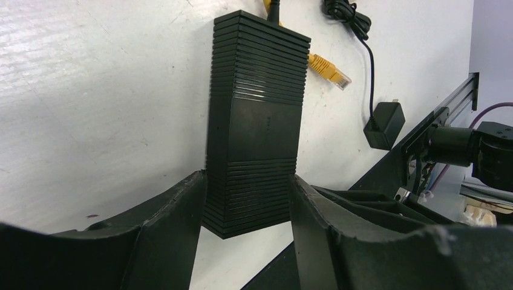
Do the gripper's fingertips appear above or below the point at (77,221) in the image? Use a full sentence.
The gripper's fingertips appear above the point at (77,221) in the image.
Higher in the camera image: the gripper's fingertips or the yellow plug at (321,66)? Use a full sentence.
In the camera image, the yellow plug at (321,66) appears higher than the gripper's fingertips.
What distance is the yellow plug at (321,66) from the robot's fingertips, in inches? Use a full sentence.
The yellow plug at (321,66) lies roughly 5.2 in from the fingertips.
